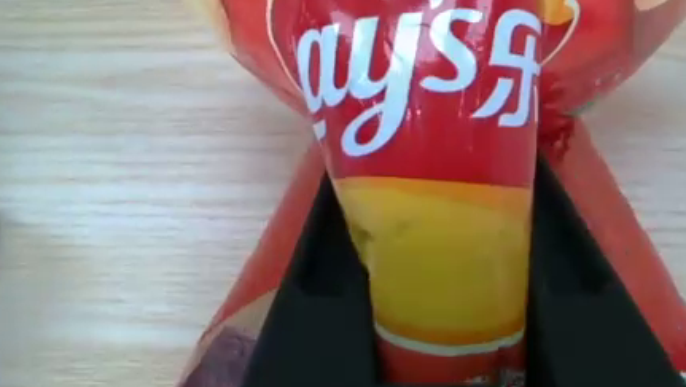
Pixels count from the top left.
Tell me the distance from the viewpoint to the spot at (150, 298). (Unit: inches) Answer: 7 in
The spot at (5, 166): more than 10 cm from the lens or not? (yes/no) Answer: Yes
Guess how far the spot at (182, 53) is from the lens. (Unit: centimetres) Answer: 21 cm
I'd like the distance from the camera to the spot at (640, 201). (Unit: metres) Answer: 0.17 m
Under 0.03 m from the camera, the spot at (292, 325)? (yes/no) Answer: No
